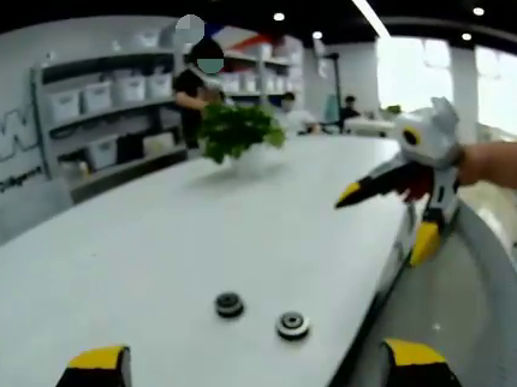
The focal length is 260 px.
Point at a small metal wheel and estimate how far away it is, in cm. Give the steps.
Location: (292, 326)
Edges: (281, 337), (302, 316)
Apparent size = √((302 − 281)² + (337 − 316)²) = 30 px
Real size ≈ 3.7 cm
Distance from the camera = focal length × real size / apparent size = 260 × 3.7 / 30 = 32.1 cm
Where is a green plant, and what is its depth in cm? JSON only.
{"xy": [231, 130], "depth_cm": 86.6}
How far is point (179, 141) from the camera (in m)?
2.83
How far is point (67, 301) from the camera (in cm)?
40.2
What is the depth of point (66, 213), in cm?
92.1
